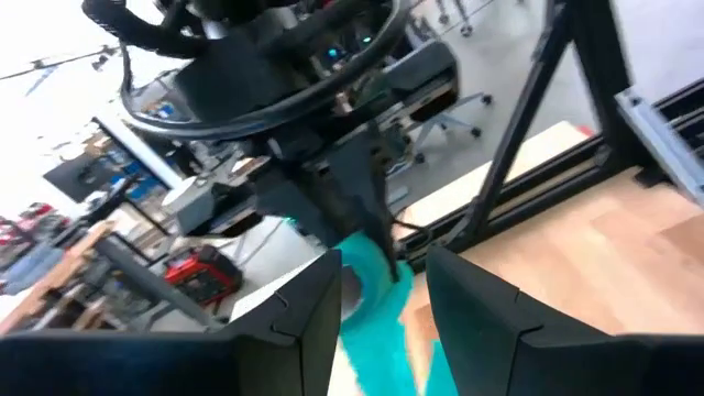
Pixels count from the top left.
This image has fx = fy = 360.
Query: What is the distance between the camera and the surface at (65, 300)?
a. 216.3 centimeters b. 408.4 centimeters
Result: a
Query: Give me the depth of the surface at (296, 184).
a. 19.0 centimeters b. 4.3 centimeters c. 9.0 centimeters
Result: a
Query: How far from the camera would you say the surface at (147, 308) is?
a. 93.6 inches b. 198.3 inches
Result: a
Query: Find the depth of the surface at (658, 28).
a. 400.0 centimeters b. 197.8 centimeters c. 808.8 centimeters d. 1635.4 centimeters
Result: b
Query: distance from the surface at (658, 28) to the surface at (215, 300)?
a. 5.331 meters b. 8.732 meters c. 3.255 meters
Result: c
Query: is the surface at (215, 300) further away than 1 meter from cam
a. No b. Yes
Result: b
